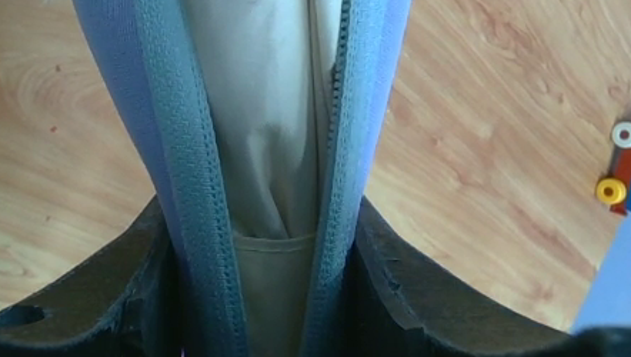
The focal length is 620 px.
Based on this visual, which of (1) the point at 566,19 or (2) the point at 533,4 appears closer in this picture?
(2) the point at 533,4

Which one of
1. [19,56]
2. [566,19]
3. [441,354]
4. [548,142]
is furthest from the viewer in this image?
[548,142]

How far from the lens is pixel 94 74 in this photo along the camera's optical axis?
0.950 feet

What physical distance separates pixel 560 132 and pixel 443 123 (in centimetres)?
18.6

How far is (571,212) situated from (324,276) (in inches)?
25.26

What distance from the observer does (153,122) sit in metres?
0.09

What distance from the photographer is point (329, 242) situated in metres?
0.10

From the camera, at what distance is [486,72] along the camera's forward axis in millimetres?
500

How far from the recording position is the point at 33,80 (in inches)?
10.68

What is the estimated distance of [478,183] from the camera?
1.778 ft

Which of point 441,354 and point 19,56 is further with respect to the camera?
point 19,56

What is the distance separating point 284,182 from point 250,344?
2.8 cm

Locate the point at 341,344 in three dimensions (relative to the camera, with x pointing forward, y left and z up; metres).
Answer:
(0.108, -0.004, -0.028)

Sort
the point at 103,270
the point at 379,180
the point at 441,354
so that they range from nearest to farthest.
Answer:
the point at 441,354, the point at 103,270, the point at 379,180

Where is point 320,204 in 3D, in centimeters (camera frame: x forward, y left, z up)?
(10.1, -0.1, -0.4)

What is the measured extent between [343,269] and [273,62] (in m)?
0.04

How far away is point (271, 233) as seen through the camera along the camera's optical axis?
0.10m

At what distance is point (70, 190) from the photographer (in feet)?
0.99

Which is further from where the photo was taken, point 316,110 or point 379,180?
point 379,180

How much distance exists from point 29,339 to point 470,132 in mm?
476

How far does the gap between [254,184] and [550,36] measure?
512mm

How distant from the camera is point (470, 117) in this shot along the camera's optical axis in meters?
0.50

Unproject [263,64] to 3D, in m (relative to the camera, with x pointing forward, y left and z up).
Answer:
(0.091, 0.008, 0.017)
